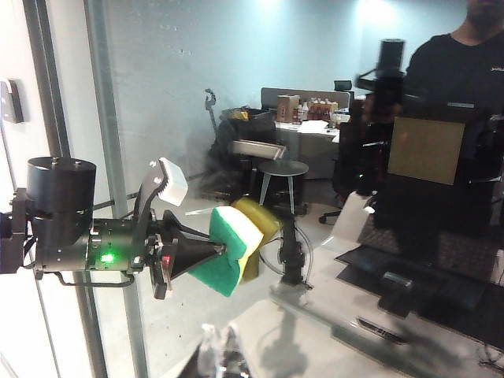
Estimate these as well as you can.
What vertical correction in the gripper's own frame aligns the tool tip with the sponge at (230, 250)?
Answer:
0.215m down
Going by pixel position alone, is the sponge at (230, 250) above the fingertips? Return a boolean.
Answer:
True
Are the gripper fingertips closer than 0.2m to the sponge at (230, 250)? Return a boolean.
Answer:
False
